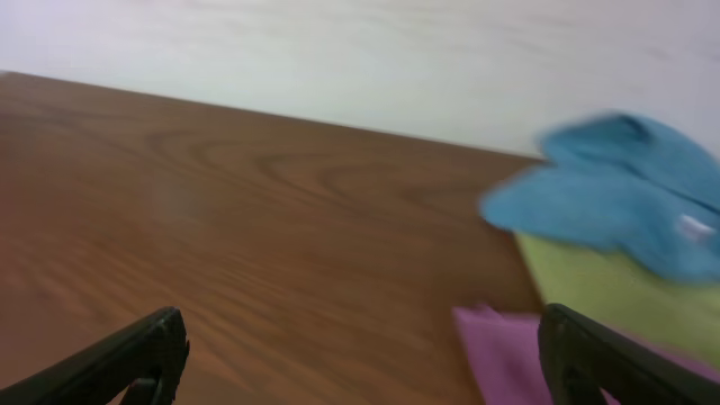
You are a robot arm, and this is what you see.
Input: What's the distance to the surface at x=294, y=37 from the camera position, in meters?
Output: 0.488 meters
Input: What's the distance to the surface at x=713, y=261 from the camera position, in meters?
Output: 0.288 meters
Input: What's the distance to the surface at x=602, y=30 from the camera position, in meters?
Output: 0.350 meters
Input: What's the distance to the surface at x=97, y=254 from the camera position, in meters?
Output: 0.399 meters
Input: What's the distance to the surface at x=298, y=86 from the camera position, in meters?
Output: 0.533 meters
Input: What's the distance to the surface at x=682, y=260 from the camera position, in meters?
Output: 0.291 meters
